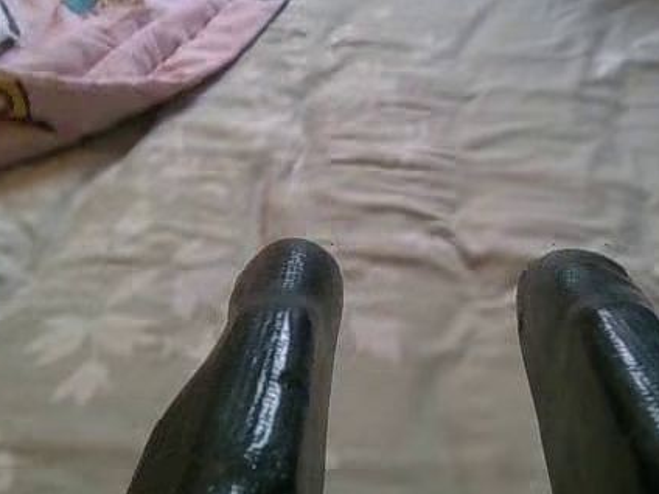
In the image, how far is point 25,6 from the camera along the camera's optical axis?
0.704 m

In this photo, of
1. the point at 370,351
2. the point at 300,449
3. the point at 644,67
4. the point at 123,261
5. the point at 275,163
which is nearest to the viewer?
the point at 300,449

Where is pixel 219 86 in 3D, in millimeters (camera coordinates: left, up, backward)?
(106, 156, -621)

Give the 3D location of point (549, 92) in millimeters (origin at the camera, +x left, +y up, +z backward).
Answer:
(-217, 154, -608)

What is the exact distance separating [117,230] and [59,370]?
123 millimetres

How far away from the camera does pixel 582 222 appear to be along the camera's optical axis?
0.470 m

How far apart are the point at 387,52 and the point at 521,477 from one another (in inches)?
18.89

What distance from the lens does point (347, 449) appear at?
0.343 m

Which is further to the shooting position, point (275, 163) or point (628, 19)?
point (628, 19)

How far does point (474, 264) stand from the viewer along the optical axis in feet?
1.452

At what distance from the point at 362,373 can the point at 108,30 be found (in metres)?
0.472

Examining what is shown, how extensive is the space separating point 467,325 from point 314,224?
5.60 inches

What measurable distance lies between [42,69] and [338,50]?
0.285 m

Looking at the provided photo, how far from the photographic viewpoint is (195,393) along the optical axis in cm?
6.8

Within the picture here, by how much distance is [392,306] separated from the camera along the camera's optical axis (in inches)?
16.41

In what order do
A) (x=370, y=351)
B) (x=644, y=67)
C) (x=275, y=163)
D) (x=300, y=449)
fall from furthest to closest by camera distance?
(x=644, y=67) > (x=275, y=163) > (x=370, y=351) > (x=300, y=449)

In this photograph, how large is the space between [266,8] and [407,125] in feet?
0.854

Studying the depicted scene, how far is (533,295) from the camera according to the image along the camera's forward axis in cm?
9.3

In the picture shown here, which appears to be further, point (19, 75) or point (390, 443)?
point (19, 75)

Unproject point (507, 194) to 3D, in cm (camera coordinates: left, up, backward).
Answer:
(-14.3, 4.2, -49.8)

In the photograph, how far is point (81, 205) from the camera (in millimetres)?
498

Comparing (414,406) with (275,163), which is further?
(275,163)

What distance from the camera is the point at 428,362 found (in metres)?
0.382
